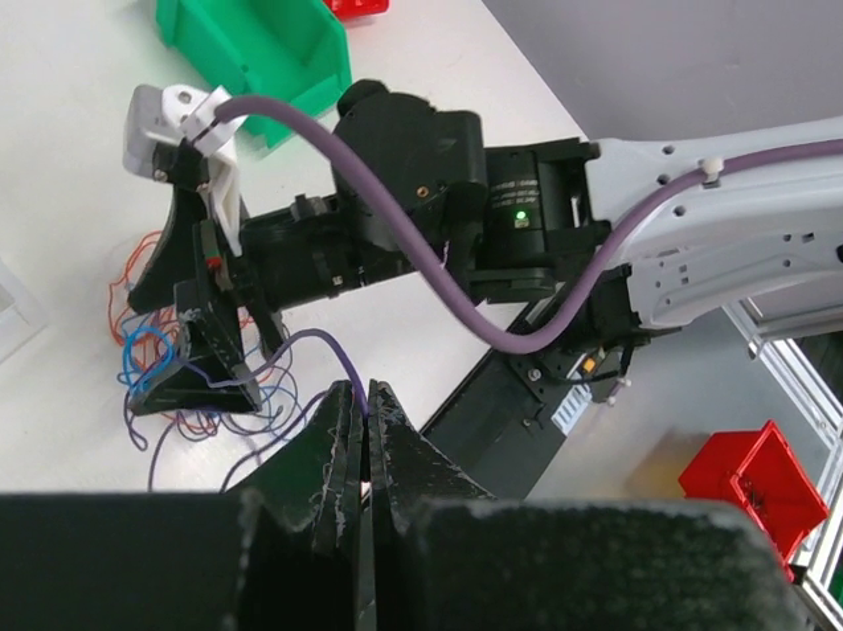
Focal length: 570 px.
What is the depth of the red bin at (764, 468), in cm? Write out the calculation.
Actual size ≈ 16.9 cm
Edges: (708, 441), (815, 526)
Apparent size = √((815 - 708)² + (526 - 441)²) = 137 px
Distance from the camera = focal length × actual size / apparent size = 570 × 16.9 / 137 = 70.3 cm
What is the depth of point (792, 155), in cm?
26.1
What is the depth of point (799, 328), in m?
0.77
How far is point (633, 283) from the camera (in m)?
0.54
